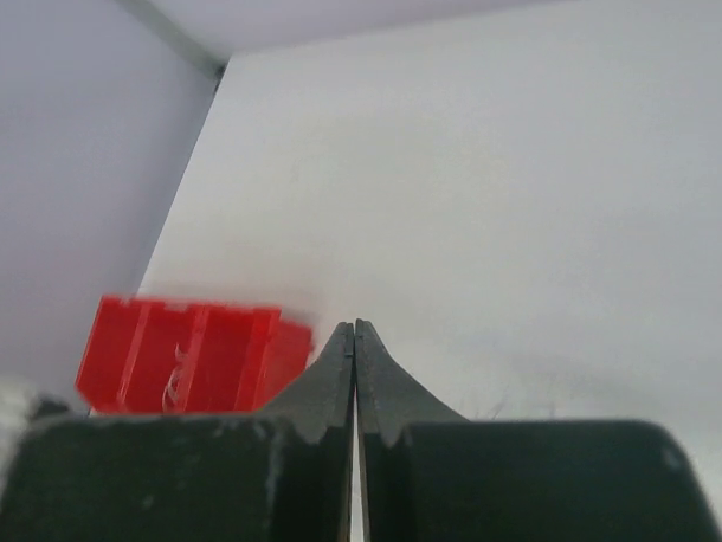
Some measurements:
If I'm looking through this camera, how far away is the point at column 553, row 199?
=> 463 millimeters
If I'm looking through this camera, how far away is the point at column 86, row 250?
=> 781 millimeters
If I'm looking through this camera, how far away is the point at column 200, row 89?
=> 907 millimeters
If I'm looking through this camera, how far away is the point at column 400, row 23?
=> 638 millimeters
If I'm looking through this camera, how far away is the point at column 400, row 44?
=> 640 millimeters
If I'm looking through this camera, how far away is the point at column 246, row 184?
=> 720 millimeters
